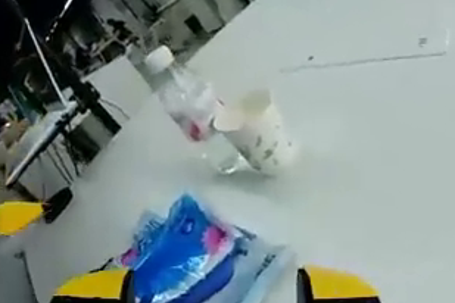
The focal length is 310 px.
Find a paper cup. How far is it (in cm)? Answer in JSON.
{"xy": [249, 122], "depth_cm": 30.7}
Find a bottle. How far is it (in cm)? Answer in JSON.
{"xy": [190, 103], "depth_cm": 34.4}
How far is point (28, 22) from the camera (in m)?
0.63
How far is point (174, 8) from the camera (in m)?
4.82
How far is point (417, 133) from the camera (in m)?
0.26
